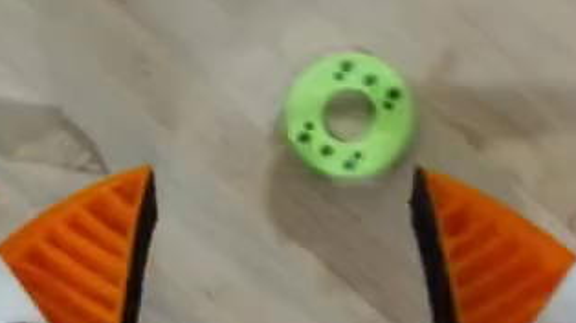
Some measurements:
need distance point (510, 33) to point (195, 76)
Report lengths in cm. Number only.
23.1
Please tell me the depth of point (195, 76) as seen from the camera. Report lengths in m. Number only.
0.500
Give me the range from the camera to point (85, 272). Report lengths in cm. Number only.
16.8
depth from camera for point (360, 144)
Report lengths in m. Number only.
0.474
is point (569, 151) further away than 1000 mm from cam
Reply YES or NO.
NO
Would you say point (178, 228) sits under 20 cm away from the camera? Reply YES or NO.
NO
